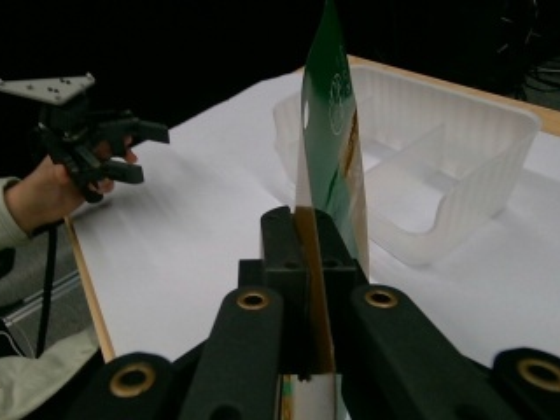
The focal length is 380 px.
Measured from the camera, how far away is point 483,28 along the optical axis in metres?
1.581

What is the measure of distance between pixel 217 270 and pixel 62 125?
0.776ft

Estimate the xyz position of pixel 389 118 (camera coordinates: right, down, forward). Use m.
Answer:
(0.129, -0.109, 0.458)

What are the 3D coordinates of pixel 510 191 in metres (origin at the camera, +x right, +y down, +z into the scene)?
(0.209, -0.017, 0.356)

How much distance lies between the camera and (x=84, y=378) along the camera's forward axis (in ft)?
1.216

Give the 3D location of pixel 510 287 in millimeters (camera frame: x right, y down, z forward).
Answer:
(185, 63, 316)

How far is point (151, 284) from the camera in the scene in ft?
1.303

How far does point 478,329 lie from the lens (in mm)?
297

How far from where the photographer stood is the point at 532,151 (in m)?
0.425

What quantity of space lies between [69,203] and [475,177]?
17.86 inches

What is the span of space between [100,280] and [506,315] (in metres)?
0.392

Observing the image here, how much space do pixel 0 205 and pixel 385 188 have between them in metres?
0.444

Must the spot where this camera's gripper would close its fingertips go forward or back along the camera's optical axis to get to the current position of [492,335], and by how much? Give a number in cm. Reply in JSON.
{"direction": "forward", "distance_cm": 18.0}

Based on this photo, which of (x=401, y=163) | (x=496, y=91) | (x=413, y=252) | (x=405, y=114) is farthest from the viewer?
(x=496, y=91)

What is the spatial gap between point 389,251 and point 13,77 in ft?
3.951

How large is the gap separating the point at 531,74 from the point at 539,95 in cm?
19.0

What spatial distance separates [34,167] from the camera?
1.204 meters

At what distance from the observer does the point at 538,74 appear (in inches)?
69.85

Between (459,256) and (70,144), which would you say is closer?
(459,256)

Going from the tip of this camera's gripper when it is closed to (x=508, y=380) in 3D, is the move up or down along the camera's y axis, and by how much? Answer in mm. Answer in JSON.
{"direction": "down", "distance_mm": 17}

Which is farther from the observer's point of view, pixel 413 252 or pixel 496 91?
pixel 496 91

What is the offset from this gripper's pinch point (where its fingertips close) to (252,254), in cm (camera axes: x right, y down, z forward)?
(-3.2, 4.1, 28.8)

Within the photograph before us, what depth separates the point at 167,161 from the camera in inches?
22.42

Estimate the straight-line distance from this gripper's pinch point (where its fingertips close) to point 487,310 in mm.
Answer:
261

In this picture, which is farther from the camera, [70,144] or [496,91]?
[496,91]

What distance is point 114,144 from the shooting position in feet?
1.514

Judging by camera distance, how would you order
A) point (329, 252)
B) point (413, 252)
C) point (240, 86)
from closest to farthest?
1. point (329, 252)
2. point (413, 252)
3. point (240, 86)
